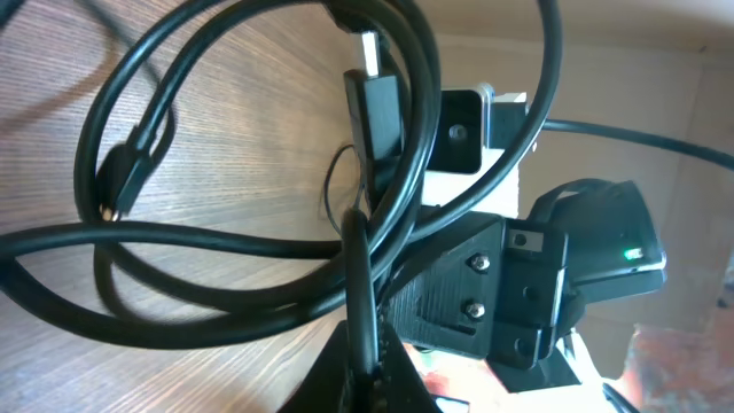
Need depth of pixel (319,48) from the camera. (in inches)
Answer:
17.2 in.
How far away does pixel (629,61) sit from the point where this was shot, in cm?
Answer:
79.9 cm.
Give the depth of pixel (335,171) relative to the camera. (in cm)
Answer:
56.6 cm.
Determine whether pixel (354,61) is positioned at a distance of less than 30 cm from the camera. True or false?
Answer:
False.
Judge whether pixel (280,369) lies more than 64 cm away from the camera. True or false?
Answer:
False.
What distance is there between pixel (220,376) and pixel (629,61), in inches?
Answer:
38.0 in.
